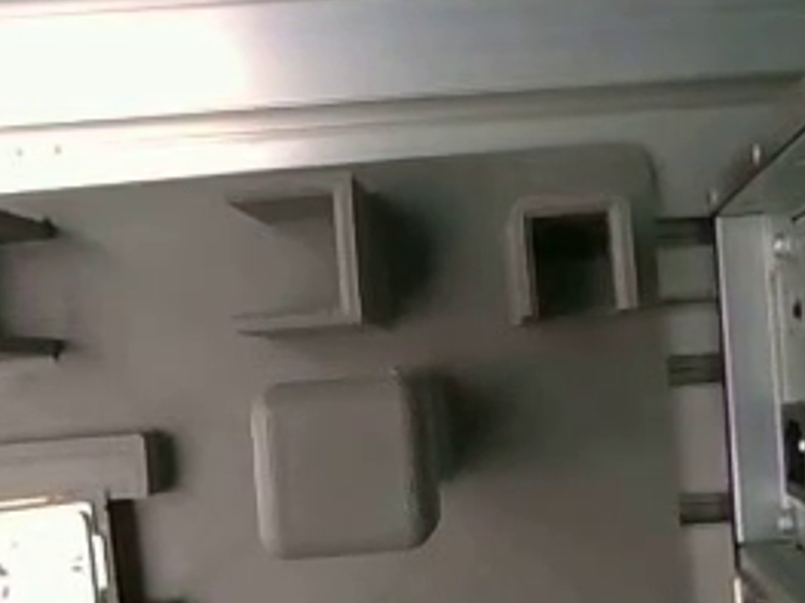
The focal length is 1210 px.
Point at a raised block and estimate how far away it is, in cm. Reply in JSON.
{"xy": [344, 457], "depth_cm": 20.2}
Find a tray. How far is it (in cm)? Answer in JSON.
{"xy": [362, 246], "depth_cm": 31.1}
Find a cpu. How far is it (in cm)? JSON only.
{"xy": [41, 561], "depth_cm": 32.7}
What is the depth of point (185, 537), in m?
0.34
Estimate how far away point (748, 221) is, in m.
0.34
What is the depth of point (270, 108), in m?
0.35
